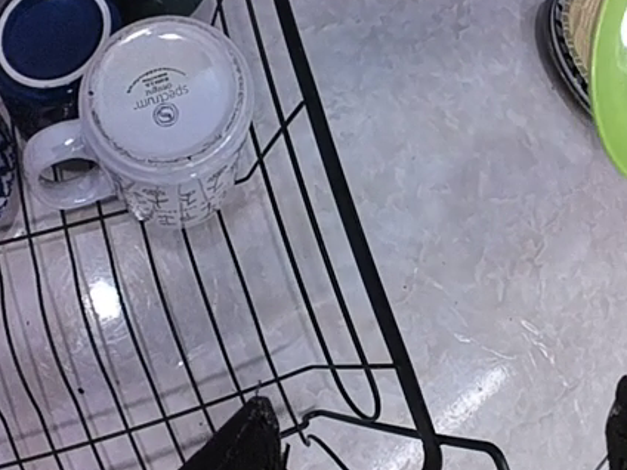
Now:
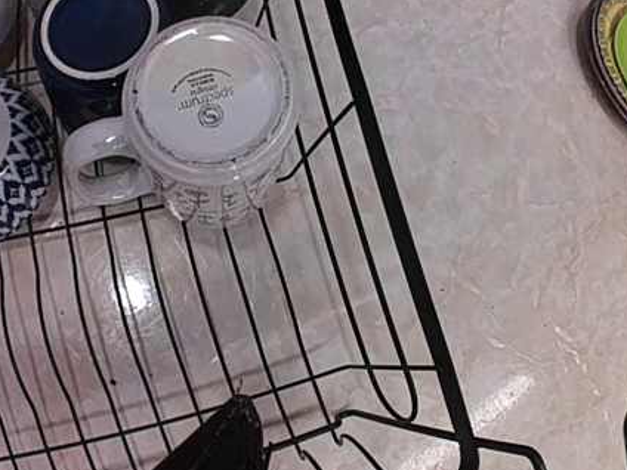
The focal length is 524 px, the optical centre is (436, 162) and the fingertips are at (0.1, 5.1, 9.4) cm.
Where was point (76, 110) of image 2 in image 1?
[32, 119]
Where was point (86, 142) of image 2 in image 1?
[45, 146]
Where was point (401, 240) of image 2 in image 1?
[354, 239]
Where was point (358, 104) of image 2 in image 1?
[308, 102]
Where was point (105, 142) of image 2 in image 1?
[64, 145]
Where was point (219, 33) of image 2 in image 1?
[172, 32]
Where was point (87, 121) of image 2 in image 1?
[46, 126]
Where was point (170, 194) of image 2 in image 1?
[129, 194]
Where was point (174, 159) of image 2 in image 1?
[131, 159]
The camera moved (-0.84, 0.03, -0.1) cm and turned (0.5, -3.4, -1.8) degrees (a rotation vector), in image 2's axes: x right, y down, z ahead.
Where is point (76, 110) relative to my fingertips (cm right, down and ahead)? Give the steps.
Same point in image 1: (32, 119)
Lens distortion: too large to triangulate
Depth ≈ 24.0 cm
Right of the camera ≈ -19.8 cm
Down from the camera ≈ -2.9 cm
Offset = (right, down, depth) − fingertips = (-19.8, -2.9, 24.0) − (0.1, 5.1, 9.4) = (-19.9, -8.0, 14.6) cm
Between the fingers? no
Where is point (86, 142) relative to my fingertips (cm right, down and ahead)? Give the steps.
Same point in image 1: (45, 146)
Lens distortion: too large to triangulate
Depth ≈ 21.0 cm
Right of the camera ≈ -16.6 cm
Down from the camera ≈ -0.9 cm
Offset = (right, down, depth) − fingertips = (-16.6, -0.9, 21.0) − (0.1, 5.1, 9.4) = (-16.7, -6.0, 11.6) cm
Between the fingers? no
